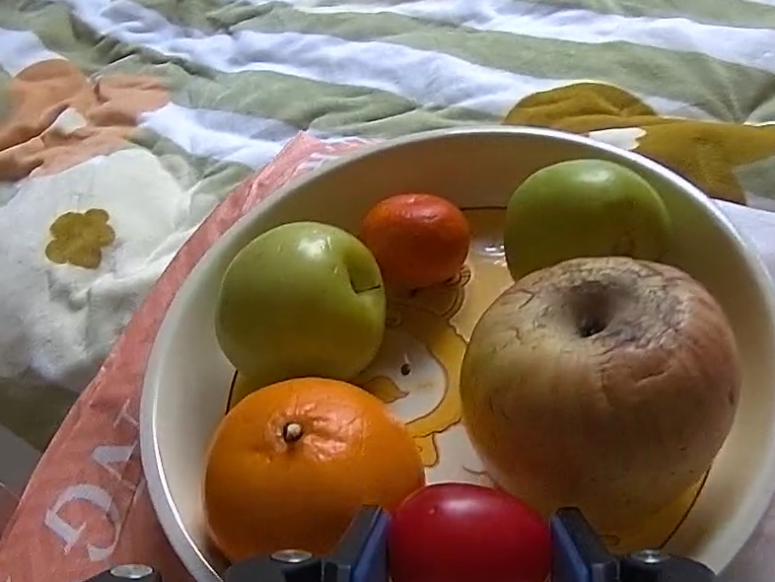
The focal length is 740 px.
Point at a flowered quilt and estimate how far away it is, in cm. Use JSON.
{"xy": [96, 43], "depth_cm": 83.3}
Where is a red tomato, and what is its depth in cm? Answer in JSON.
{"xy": [467, 551], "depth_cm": 13.1}
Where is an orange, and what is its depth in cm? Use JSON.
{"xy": [309, 449], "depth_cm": 17.9}
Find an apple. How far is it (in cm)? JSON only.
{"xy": [589, 204], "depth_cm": 22.3}
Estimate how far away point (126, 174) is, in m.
0.655
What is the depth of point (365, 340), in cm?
22.8
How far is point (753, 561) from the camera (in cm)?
20.1
